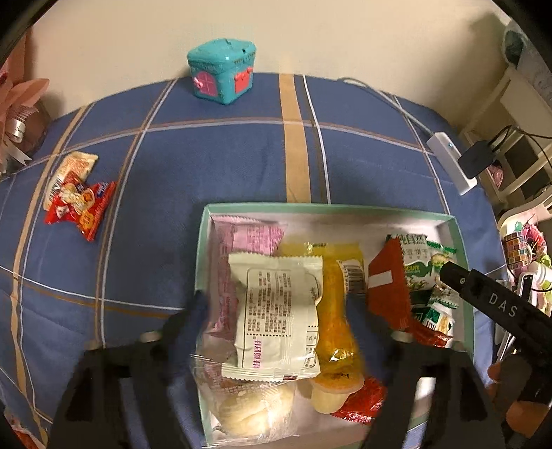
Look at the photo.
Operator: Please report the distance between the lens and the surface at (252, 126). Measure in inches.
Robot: 10.0
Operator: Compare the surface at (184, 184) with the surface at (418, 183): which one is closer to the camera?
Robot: surface at (184, 184)
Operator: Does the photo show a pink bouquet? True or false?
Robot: false
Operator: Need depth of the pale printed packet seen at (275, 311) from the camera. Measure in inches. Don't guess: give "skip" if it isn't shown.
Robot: 4.8
